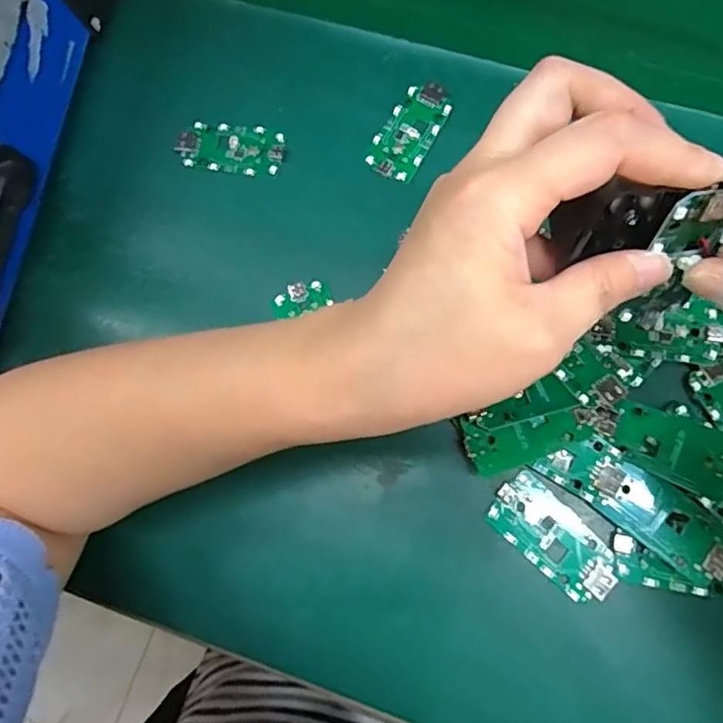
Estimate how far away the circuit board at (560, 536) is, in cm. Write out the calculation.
Opposite edges: (502, 484), (616, 586)
Real span ~ 7.3 cm
Apparent span = sqrt((616 - 502)**2 + (586 - 484)**2) = 153 px
Focal length ~ 590 px
Depth = focal length * real span / apparent span = 590 * 7.3 / 153 = 28.2 cm
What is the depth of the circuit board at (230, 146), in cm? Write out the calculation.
Opposite edges: (174, 145), (286, 154)
Real span ~ 6.7 cm
Apparent span = sqrt((286 - 174)**2 + (154 - 145)**2) = 112 px
Depth = focal length * real span / apparent span = 590 * 6.7 / 112 = 35.3 cm
